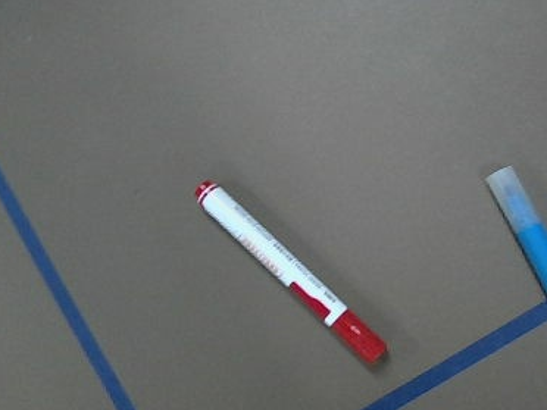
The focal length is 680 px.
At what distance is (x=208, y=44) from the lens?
42.5cm

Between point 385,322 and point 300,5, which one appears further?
point 300,5

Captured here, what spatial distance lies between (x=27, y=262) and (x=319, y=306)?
0.190 meters

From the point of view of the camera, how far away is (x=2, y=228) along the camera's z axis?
0.446 metres

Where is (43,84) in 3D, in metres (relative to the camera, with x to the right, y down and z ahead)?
(-0.146, -0.077, 0.450)

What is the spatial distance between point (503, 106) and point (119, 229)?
0.241 meters

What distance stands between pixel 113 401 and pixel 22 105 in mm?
196

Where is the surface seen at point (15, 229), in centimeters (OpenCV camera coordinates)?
(-16.1, 1.6, 44.3)

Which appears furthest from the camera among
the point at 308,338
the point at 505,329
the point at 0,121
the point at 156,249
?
the point at 0,121

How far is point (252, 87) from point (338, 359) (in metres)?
0.170

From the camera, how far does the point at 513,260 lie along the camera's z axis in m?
0.367

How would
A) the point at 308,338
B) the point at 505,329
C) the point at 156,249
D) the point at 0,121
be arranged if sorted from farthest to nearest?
the point at 0,121 → the point at 156,249 → the point at 308,338 → the point at 505,329

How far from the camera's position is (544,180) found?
36.7cm

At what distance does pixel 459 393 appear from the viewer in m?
0.366

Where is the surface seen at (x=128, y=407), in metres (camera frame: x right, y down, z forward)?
(-0.086, 0.121, 0.412)

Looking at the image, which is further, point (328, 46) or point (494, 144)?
point (328, 46)

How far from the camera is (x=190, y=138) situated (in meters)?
0.422

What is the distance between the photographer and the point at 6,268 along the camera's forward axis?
44.2cm

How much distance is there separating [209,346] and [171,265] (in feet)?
0.177

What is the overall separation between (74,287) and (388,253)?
0.195 metres

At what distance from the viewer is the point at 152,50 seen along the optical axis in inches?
17.09

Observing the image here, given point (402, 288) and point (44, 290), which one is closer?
point (402, 288)

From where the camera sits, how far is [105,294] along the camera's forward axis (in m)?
0.424
